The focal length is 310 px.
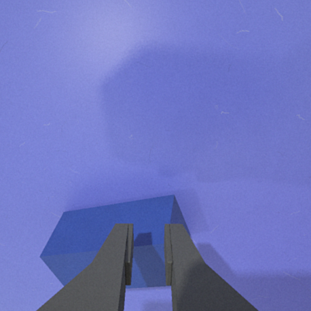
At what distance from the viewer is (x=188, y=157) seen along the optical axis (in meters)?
0.172

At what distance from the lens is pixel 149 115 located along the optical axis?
160 mm

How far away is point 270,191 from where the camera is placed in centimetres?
17.7

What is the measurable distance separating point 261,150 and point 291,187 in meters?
0.031

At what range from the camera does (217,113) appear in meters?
0.154

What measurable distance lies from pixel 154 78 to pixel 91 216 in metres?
0.101

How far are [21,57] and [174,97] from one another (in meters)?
0.079

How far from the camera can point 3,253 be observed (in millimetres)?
257

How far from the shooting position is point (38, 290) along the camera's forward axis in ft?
0.931

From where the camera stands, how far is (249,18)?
0.418ft

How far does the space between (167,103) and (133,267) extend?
95 mm

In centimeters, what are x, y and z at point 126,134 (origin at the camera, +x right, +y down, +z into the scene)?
(-1.6, -1.1, 16.9)

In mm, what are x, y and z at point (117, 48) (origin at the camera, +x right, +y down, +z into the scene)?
(-18, -50, 143)

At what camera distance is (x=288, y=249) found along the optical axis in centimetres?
20.2

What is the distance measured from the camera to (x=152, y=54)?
0.142 meters

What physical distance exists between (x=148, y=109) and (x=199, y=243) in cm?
10.6

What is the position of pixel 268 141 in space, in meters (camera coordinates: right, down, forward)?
(0.058, -0.007, 0.159)
